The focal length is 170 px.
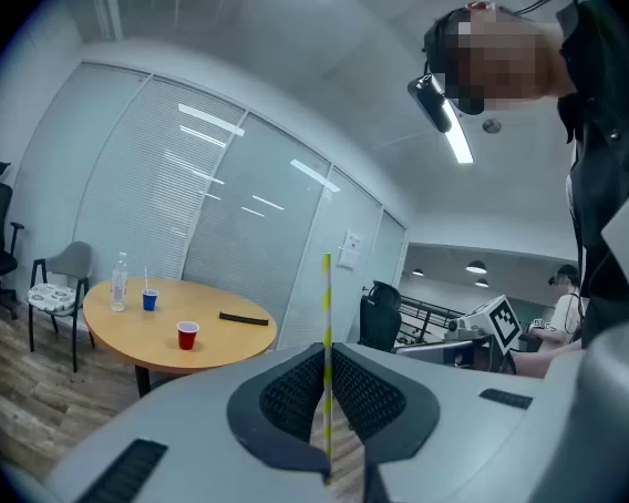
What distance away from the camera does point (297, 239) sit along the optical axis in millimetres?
1771

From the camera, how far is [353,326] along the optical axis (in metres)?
2.394

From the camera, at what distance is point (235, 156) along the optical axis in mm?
1362

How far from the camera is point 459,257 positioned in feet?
15.265

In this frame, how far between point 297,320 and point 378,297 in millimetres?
1093

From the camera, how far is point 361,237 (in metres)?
2.292

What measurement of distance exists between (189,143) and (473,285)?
7418 millimetres

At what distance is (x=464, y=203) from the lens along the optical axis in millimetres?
2255

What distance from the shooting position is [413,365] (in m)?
0.067

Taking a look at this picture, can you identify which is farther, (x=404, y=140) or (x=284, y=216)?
(x=404, y=140)

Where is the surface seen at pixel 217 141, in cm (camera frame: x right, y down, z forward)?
(-87.6, -99.5, 126.1)

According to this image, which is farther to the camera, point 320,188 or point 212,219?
point 320,188

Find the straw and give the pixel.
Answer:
(326, 296)

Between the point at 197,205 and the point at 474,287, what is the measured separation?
7166 millimetres

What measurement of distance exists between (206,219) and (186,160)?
0.553 metres

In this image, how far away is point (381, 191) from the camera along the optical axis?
2461mm

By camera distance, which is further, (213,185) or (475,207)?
(475,207)

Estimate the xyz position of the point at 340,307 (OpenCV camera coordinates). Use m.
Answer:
(0.354, 0.770, 2.201)
